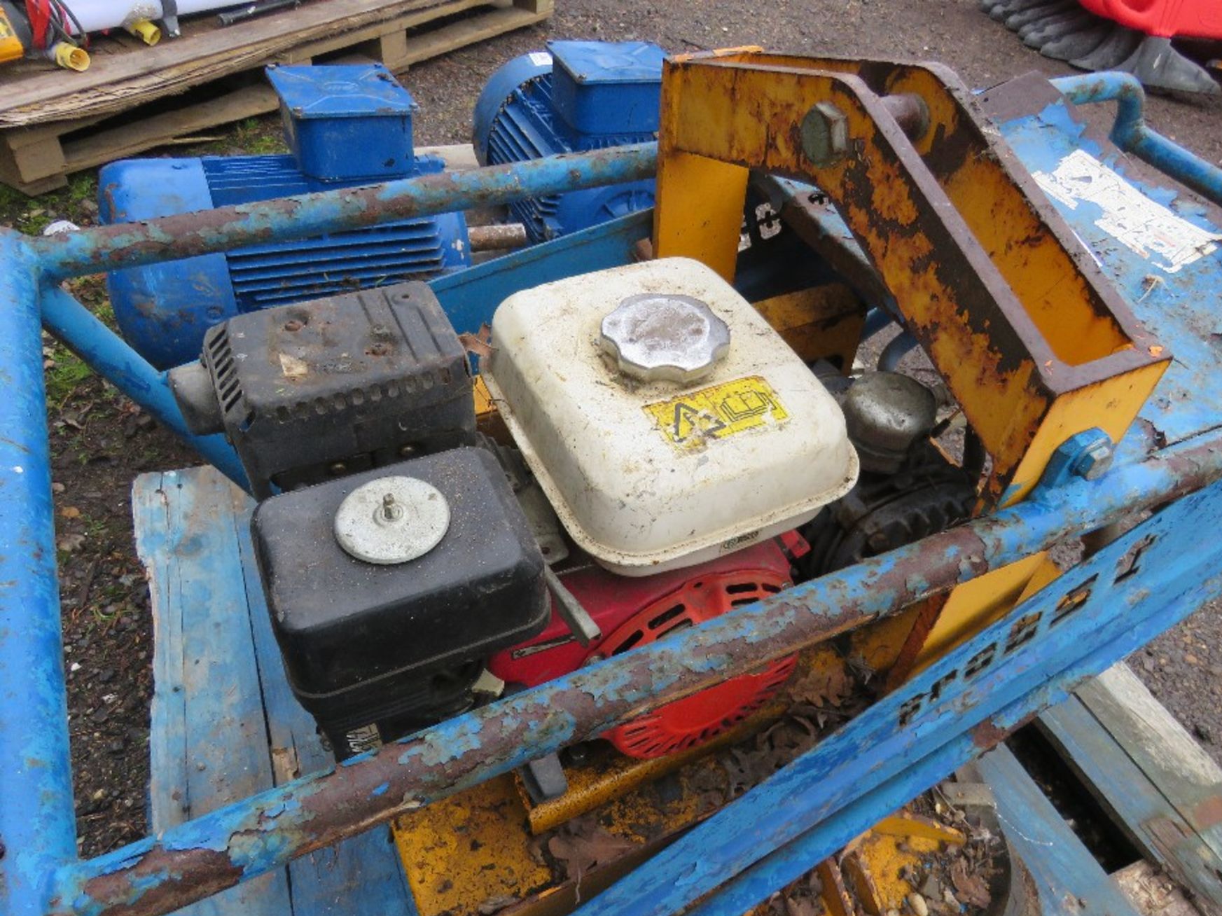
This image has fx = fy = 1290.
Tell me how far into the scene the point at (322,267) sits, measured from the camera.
130.9 centimetres or so.
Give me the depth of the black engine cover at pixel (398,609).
65.0 centimetres from the camera.
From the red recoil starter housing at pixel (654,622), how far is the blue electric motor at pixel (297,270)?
About 68.8 centimetres.
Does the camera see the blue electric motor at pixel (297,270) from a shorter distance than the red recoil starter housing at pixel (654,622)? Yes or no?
no
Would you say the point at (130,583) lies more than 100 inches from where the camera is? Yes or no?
no
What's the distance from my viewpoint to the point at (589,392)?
Its depth is about 75.7 centimetres.
